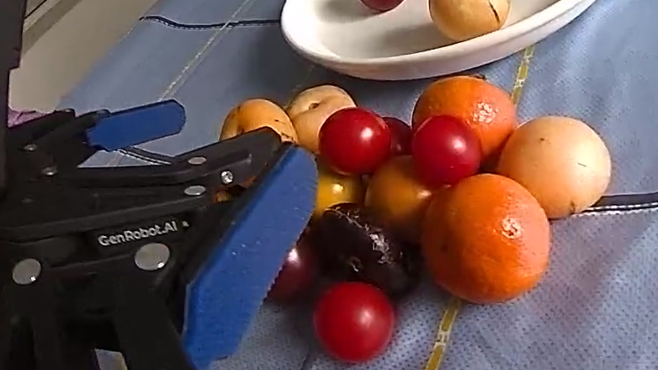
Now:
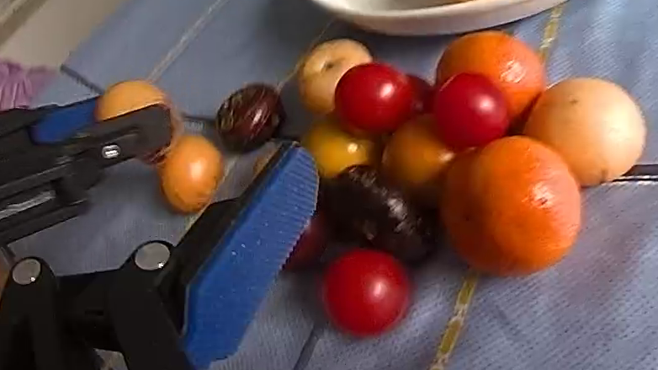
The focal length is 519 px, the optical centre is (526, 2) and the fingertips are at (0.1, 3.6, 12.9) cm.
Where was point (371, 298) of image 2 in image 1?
[359, 326]
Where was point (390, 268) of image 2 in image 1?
[375, 298]
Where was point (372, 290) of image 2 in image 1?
[359, 319]
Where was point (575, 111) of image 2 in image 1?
[543, 148]
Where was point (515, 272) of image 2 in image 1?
[492, 300]
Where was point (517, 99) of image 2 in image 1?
[489, 139]
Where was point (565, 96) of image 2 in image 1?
[534, 134]
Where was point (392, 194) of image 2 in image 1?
[374, 230]
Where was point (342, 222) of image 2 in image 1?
[329, 257]
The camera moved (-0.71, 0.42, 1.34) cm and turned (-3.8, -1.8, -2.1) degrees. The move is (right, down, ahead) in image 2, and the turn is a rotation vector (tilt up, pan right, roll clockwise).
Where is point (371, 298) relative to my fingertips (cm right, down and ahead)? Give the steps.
Match in image 1: (359, 326)
Lens distortion: too large to triangulate
Depth ≈ 14.6 cm
Right of the camera ≈ -5.1 cm
Down from the camera ≈ 9.8 cm
Offset = (right, down, depth) - fingertips = (-5.1, 9.8, 14.6) - (0.1, 3.6, 12.9) = (-5.2, 6.2, 1.7) cm
Between the fingers? no
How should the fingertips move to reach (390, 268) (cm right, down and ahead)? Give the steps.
Match in image 1: (375, 298)
Lens distortion: too large to triangulate
Depth ≈ 15.5 cm
Right of the camera ≈ -4.6 cm
Down from the camera ≈ 9.0 cm
Offset = (right, down, depth) - fingertips = (-4.6, 9.0, 15.5) - (0.1, 3.6, 12.9) = (-4.7, 5.4, 2.6) cm
Between the fingers? no
